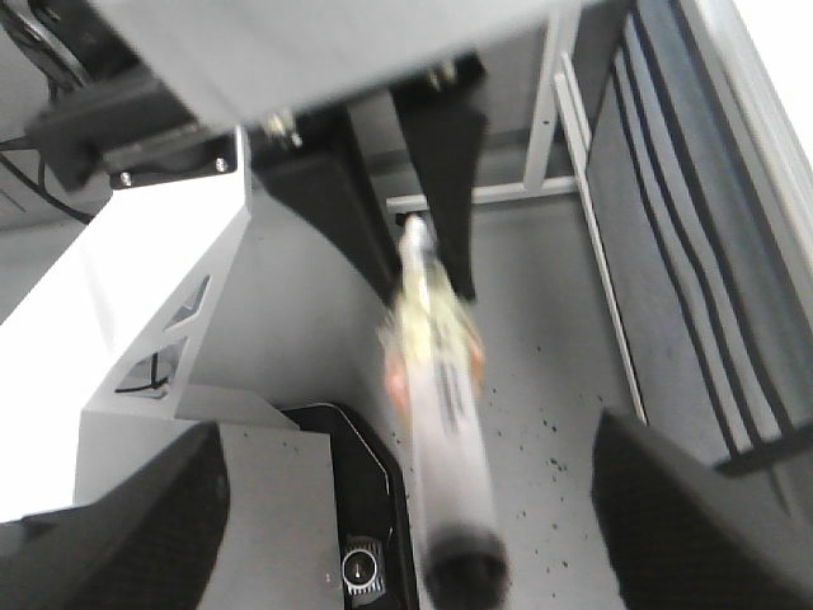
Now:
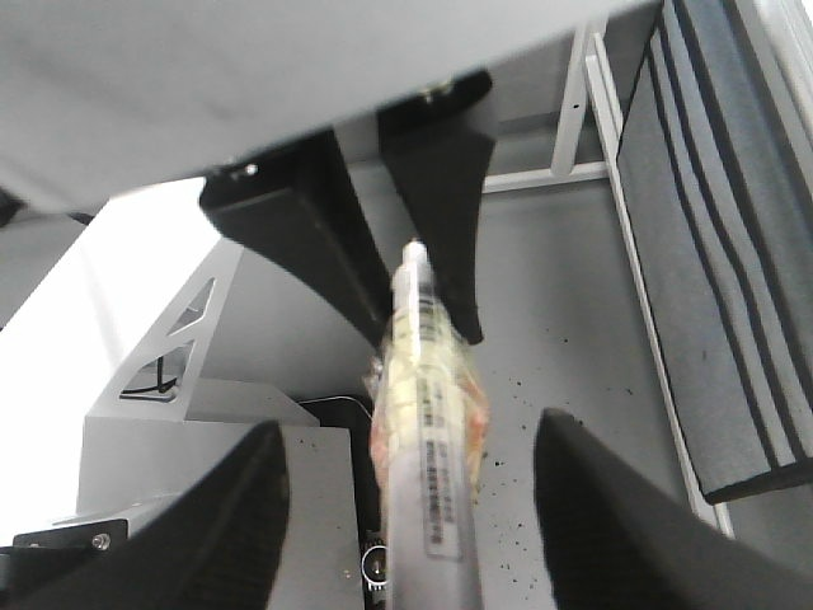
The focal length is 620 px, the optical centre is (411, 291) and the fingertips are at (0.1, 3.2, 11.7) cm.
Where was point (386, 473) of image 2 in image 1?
[406, 389]
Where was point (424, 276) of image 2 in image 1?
[427, 242]
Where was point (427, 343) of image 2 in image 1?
[434, 293]
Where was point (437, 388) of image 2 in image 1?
[445, 327]
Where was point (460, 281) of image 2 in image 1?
[458, 246]
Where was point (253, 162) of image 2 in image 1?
[299, 133]
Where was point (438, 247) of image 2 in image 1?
[442, 214]
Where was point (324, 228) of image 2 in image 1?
[351, 189]
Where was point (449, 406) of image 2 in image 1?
[456, 341]
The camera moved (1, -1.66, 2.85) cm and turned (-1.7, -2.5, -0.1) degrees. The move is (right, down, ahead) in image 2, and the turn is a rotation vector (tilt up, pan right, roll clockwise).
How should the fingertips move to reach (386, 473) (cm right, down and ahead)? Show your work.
Same point in image 1: (406, 389)
Lens distortion: small
Without the rotation = (406, 389) rotated by (1.7, 2.5, 0.1) degrees = (433, 370)
Parallax in y = 370 - 473 = -103 px
Pixels from centre = 370 - 291 = 79 px
Depth = (focal length × move down - pixels from centre × move ahead) / parallax = (620 × (-1.66) - 79 × 2.85) / (-103) = (-1029.2 - 225.15) / (-103) = -1254.35 / (-103) = 12.2 cm
Right of the camera = (x - centre x) × depth / focal length = (386 - 411) × 12.2 / 620 = -0.5 cm
Down from the camera = (y - centre y) × depth / focal length = (473 - 291) × 12.2 / 620 = 3.6 cm
Offset = (right, down, depth) - fingertips = (-0.5, 3.6, 12.2) - (0.1, 3.2, 11.7) = (-0.6, 0.4, 0.5) cm
Would closing now pinch that exact spot? yes
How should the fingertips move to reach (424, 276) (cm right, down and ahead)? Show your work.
Same point in image 1: (427, 242)
Lens distortion: small
Without the rotation = (427, 242) rotated by (1.7, 2.5, 0.1) degrees = (454, 223)
Parallax in y = 223 - 276 = -53 px
Pixels from centre = 223 - 291 = -68 px
Depth = (focal length × move down - pixels from centre × move ahead) / parallax = (620 × (-1.66) - (-68) × 2.85) / (-53) = (-1029.2 - (-193.8)) / (-53) = -835.4 / (-53) = 15.8 cm
Right of the camera = (x - centre x) × depth / focal length = (424 - 411) × 15.8 / 620 = 0.3 cm
Down from the camera = (y - centre y) × depth / focal length = (276 - 291) × 15.8 / 620 = -0.4 cm
Offset = (right, down, depth) - fingertips = (0.3, -0.4, 15.8) - (0.1, 3.2, 11.7) = (0.2, -3.6, 4.1) cm
Would closing now pinch that exact spot? no
